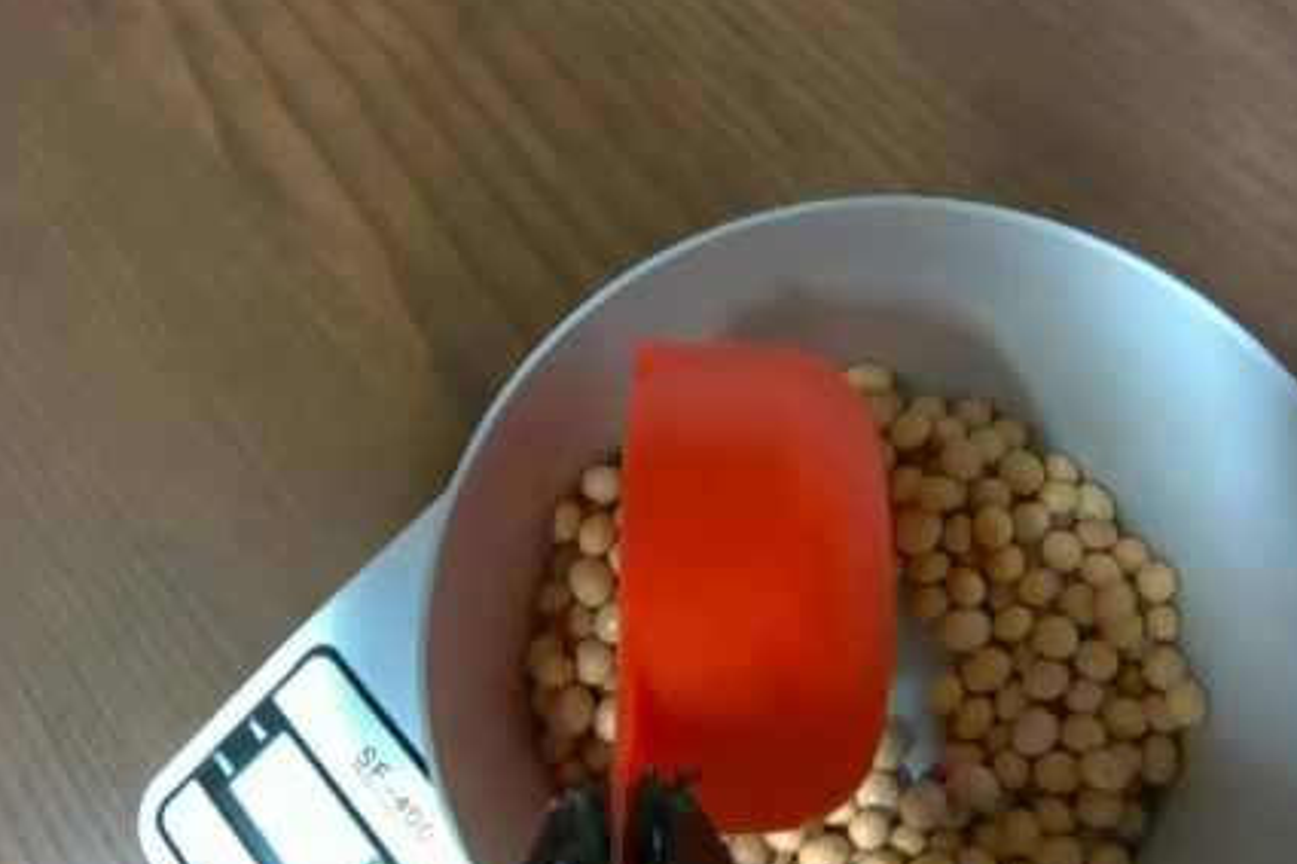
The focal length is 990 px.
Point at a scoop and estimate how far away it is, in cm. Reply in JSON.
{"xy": [758, 587], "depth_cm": 10.3}
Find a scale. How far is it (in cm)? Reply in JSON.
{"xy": [303, 850], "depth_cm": 19.7}
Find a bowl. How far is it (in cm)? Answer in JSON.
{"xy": [1020, 315], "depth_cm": 14.7}
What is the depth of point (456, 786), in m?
0.129
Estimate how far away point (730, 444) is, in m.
0.108
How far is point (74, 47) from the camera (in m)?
0.275
